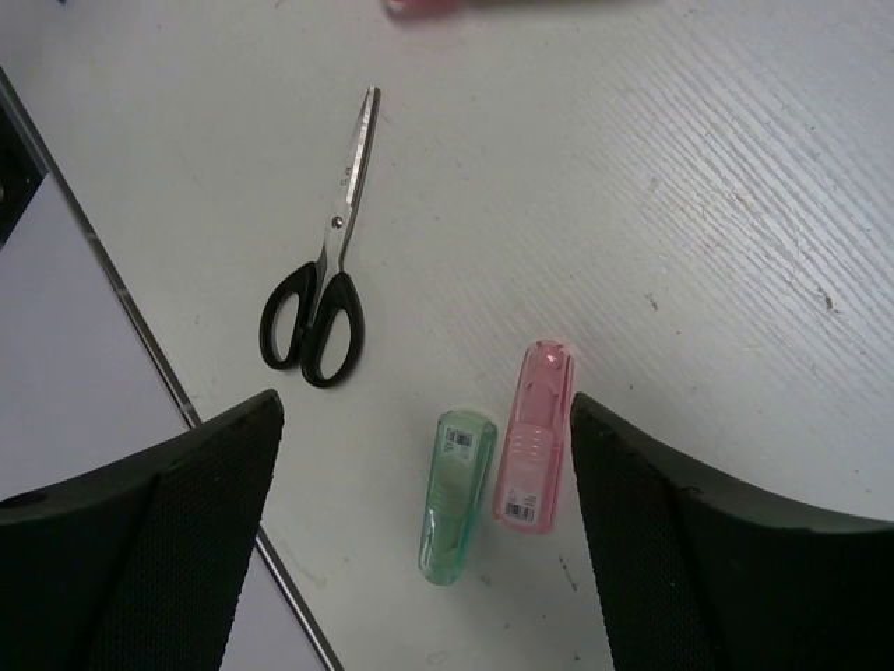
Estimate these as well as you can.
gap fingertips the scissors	15.7 cm
